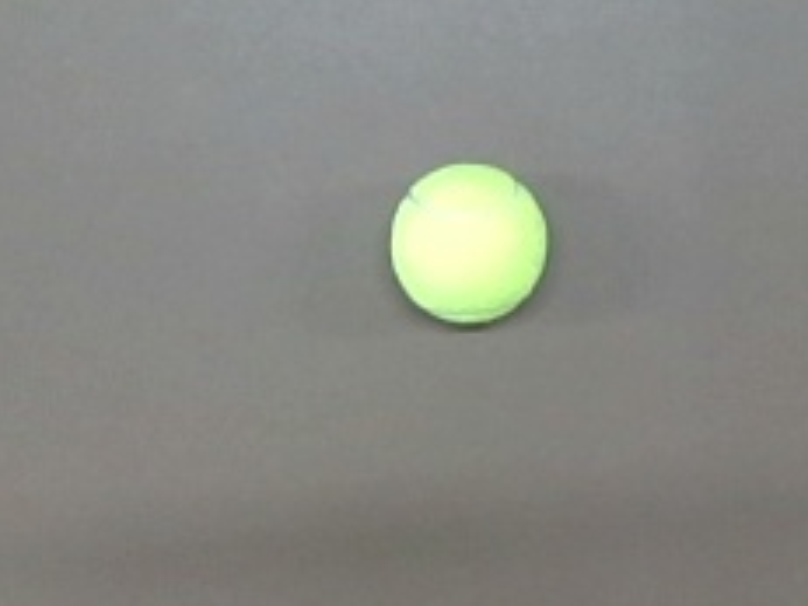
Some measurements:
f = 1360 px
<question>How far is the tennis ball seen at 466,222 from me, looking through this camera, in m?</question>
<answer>0.556 m.</answer>
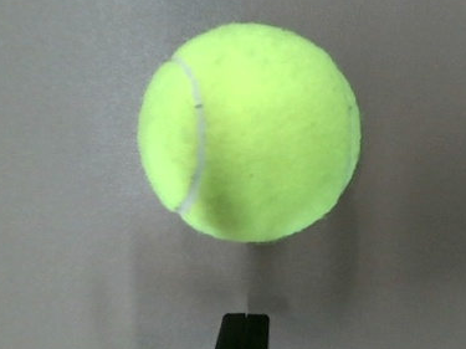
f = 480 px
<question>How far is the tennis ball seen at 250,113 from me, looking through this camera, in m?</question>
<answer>0.130 m.</answer>
